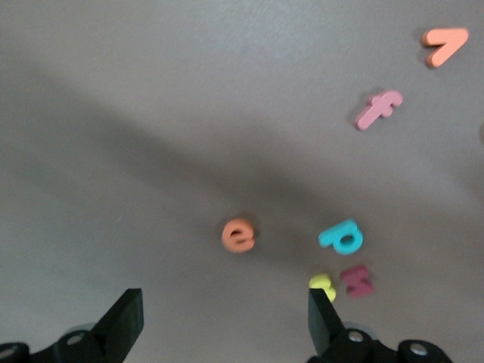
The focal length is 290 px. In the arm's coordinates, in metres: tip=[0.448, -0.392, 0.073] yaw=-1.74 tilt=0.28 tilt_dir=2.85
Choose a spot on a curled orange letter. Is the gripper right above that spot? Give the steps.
Curled orange letter: pixel (237, 234)
Spot straight below the gripper: (234, 230)
Offset right in the image ≈ 0.003 m
Offset up in the image ≈ -0.005 m
Image right, in the arm's axes = (cos(yaw), sin(yaw)) = (cos(-1.74), sin(-1.74)) = (-0.168, -0.986)
Image up, in the arm's axes = (-sin(yaw), cos(yaw)) = (0.986, -0.168)
Move = offset right × image right + offset up × image up = 0.003 × (-0.168, -0.986) + (-0.005) × (0.986, -0.168) = (-0.005, -0.002) m
Target = tip + move = (0.448, -0.392) + (-0.005, -0.002) = (0.443, -0.394) m
Length of the move = √((-0.005)² + (-0.002)²) = 0.005 m
Lined up (within 0.02 m)? 0.005 < 0.02, so yes
